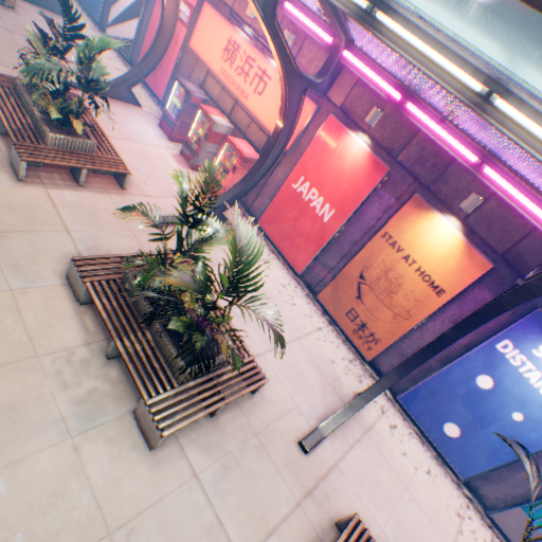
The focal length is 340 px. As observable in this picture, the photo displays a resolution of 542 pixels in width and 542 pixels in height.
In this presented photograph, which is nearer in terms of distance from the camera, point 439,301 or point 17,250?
point 17,250

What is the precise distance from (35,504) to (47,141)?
801 cm

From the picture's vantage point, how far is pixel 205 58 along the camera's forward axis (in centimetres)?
1333

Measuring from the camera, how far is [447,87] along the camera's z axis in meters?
5.02

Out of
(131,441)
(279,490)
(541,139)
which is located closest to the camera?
(541,139)

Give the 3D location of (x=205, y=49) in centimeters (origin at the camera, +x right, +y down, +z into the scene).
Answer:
(-246, -827, 1328)

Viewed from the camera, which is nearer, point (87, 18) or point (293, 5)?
point (293, 5)

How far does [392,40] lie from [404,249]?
205 inches

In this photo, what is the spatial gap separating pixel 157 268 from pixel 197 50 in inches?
455

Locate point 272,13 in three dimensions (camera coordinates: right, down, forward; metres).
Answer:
(0.03, -5.19, 7.22)

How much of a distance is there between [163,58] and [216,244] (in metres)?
11.1

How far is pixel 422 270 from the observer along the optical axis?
909 cm

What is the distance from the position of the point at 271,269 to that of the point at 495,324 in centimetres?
651

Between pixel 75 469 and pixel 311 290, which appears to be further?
pixel 311 290

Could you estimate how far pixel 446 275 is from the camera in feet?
28.7

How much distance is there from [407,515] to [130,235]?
9495 mm

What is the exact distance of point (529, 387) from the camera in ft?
25.5

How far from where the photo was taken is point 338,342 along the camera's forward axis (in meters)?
10.6

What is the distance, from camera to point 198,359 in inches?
207

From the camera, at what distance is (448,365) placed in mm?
8862

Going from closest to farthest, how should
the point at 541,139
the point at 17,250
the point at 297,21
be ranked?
the point at 541,139, the point at 17,250, the point at 297,21

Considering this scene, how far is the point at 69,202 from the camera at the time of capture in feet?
28.0

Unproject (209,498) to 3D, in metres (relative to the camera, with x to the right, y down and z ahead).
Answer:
(-1.05, 3.84, 5.46)
